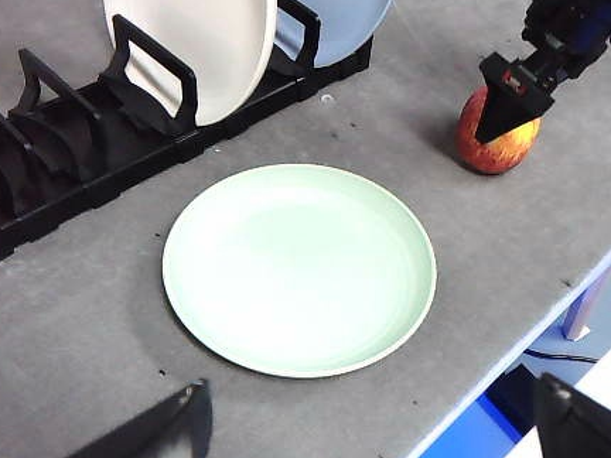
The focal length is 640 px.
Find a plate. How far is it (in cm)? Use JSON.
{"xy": [299, 267], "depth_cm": 49.6}
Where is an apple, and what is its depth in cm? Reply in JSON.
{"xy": [494, 157], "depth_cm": 56.4}
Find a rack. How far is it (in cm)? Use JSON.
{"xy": [13, 181], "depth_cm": 49.0}
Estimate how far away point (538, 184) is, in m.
0.593
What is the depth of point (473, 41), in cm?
72.0
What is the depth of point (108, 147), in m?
0.539
